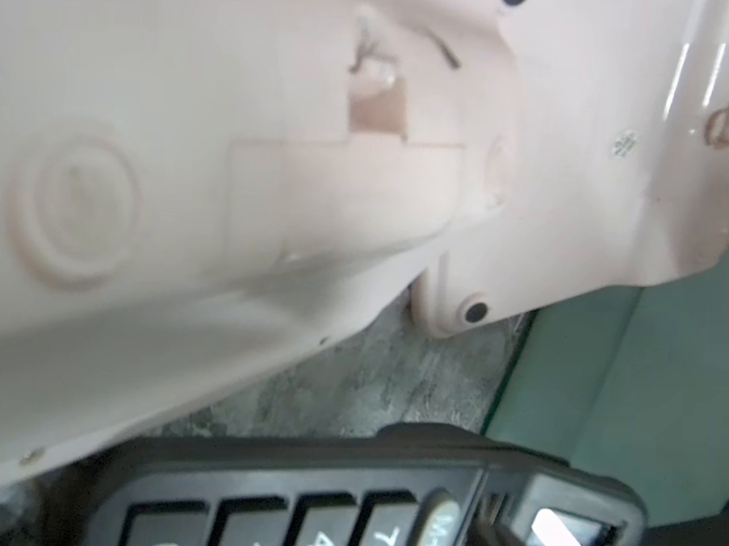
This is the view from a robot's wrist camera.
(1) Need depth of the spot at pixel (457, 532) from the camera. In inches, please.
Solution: 4.5 in
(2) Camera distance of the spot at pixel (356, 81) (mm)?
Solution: 71 mm
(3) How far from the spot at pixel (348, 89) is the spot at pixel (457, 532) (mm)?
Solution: 85 mm
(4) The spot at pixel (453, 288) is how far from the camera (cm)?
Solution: 17.1 cm
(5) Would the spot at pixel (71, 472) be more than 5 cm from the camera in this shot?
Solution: yes
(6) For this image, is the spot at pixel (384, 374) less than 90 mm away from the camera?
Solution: no
